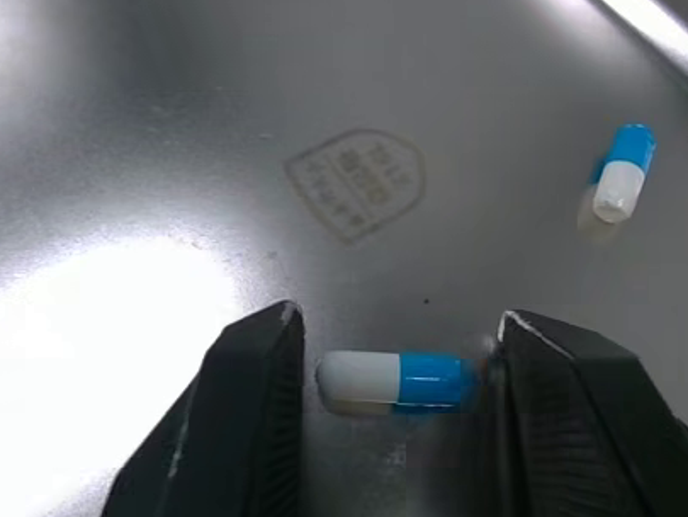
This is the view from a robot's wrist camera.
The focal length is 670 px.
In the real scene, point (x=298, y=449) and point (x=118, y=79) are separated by 75mm, point to point.
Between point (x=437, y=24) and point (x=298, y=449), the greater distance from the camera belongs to point (x=437, y=24).
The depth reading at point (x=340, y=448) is 96mm.
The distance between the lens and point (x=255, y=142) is 119mm.
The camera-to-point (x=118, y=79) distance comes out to 121mm.
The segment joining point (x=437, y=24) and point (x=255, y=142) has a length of 49mm.
